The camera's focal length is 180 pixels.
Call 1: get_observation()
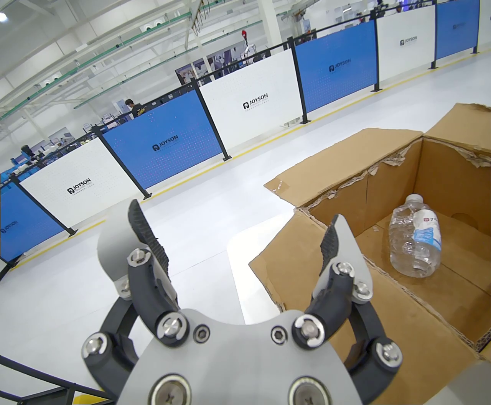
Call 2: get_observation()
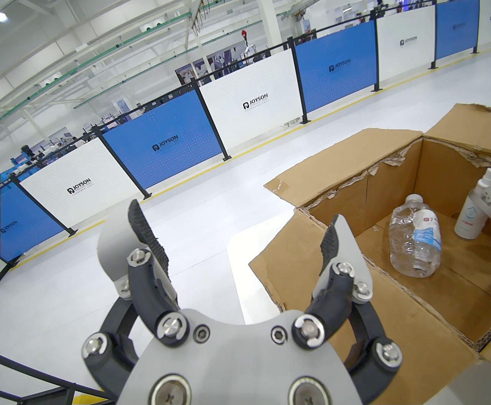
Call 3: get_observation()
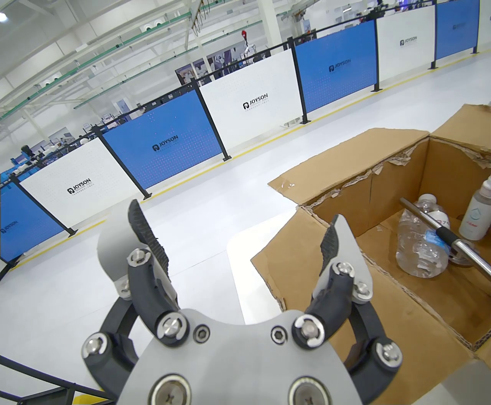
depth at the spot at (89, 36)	6.04 metres
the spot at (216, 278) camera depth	1.29 metres
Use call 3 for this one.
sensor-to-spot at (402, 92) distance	2.56 metres
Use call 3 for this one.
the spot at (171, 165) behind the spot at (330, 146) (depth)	0.70 metres
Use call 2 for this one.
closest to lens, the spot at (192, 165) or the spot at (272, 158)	The spot at (272, 158)
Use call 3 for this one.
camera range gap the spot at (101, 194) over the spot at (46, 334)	1.32 metres
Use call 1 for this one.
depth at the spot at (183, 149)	2.71 metres
